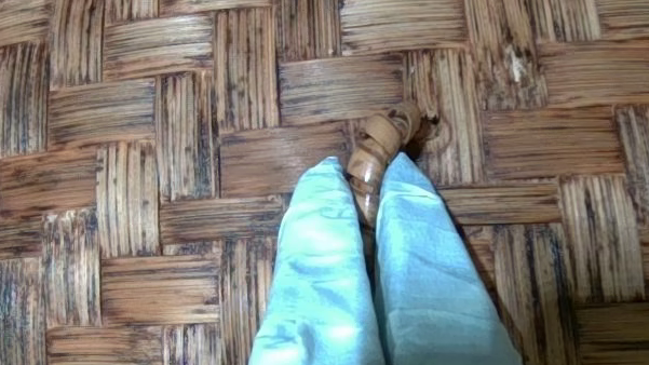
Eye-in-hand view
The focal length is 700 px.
> Could you estimate how far the spot at pixel [265, 211] is from the camera (centimetres)? Tell me briefly.
Roughly 15.9 centimetres from the viewpoint.
> Estimate depth: the spot at pixel [124, 29]. I need it in centimetres. Tell me briefly.
Estimated at 17.1 centimetres.
> Give the depth of the spot at pixel [190, 24] relative to the camera. I need it in centimetres. Tell me briefly.
Depth: 17.0 centimetres.
